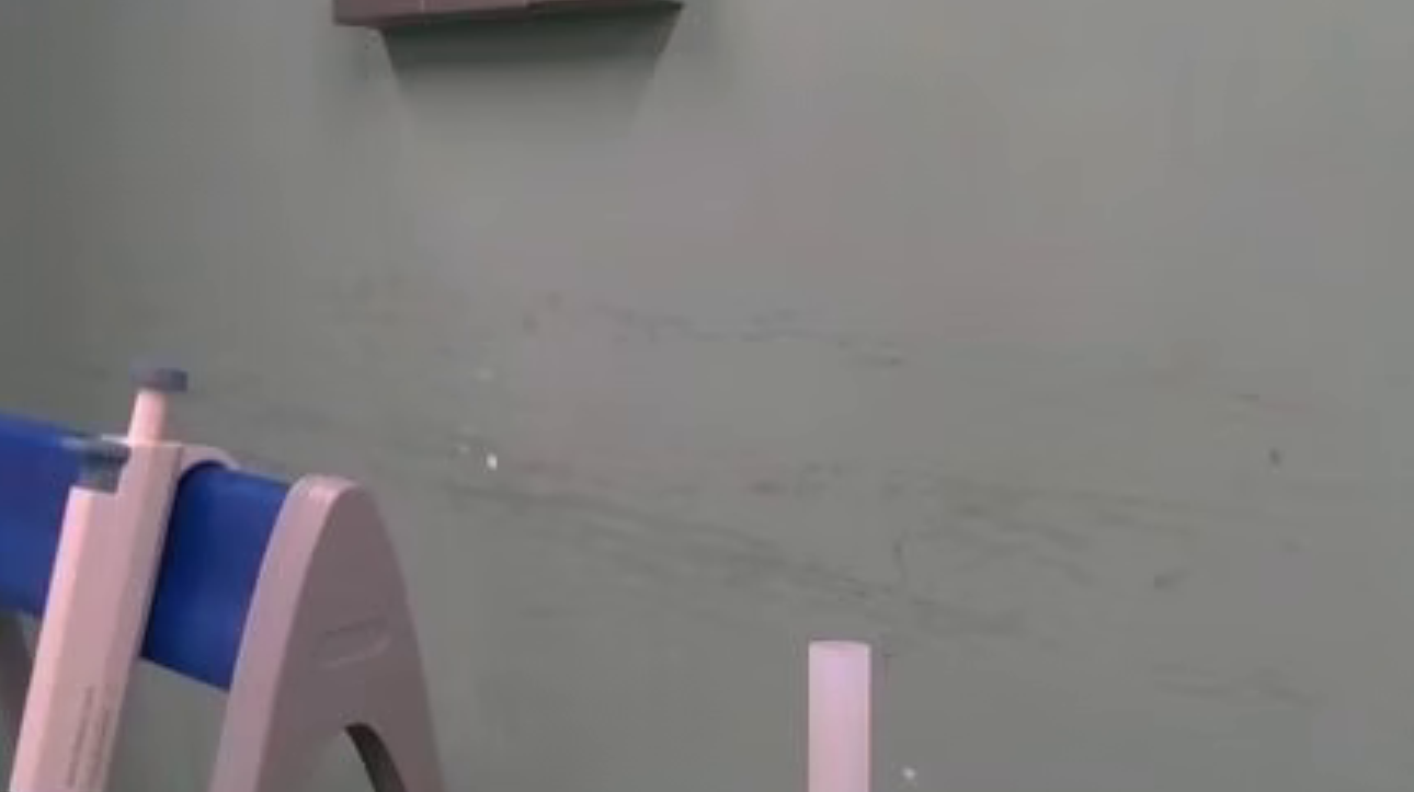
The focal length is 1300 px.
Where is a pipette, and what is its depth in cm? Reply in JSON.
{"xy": [116, 517], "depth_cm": 42.0}
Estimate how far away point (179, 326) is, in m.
1.030
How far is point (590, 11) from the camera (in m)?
0.786
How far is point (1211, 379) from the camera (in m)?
0.621
